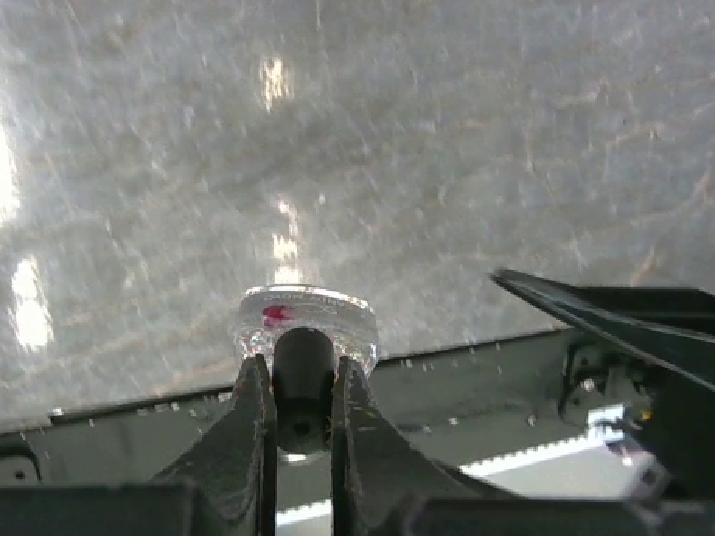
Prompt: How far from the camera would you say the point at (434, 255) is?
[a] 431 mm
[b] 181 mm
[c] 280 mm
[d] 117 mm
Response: [a] 431 mm

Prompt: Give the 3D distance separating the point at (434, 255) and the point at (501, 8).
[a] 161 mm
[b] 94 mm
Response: [a] 161 mm

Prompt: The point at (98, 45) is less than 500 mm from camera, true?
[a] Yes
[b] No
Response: [a] Yes

